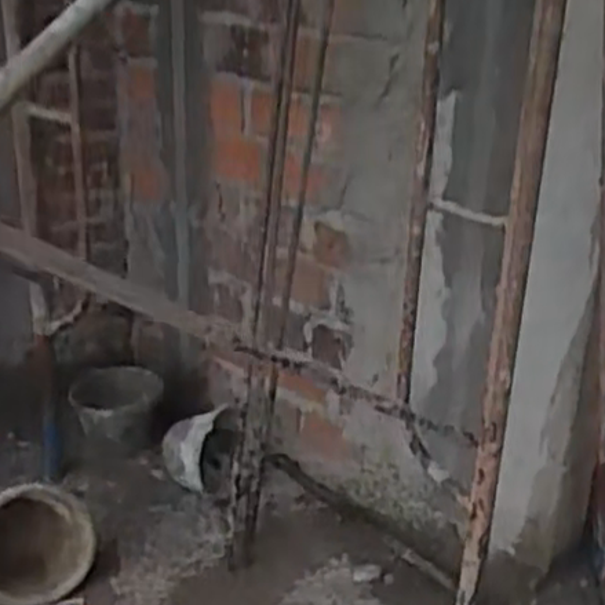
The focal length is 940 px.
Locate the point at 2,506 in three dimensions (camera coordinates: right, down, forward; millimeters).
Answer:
(-648, 443, 2046)

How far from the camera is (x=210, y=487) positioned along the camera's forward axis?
2.299 m

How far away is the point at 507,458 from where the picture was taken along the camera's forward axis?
201.6cm

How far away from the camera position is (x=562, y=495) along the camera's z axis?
1986 mm

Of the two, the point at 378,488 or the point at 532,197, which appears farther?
the point at 378,488

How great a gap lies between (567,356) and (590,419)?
15.5 cm

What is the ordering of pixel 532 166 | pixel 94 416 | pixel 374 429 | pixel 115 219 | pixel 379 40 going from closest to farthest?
pixel 532 166
pixel 379 40
pixel 374 429
pixel 94 416
pixel 115 219

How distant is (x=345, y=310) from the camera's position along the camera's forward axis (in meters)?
2.275

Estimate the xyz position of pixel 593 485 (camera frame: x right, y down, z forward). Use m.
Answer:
(0.618, 0.389, 1.934)

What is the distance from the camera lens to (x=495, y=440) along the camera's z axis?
1.529 metres

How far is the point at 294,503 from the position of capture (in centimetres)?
235.5

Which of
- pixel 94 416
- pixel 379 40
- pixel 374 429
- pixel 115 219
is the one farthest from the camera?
pixel 115 219

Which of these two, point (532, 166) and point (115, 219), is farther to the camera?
point (115, 219)

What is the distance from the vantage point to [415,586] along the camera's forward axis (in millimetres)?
2035

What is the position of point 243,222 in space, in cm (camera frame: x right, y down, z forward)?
(-15.0, -20.2, 246.1)

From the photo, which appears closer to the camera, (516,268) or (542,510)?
(516,268)

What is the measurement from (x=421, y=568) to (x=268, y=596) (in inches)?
13.64

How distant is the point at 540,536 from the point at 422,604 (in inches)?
12.04

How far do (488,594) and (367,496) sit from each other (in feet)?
1.564

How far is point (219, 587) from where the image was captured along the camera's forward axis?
206.8 centimetres

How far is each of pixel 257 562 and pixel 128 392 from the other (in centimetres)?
66.1

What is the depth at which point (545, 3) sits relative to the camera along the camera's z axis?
3.984ft

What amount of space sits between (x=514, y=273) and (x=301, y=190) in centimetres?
90.4
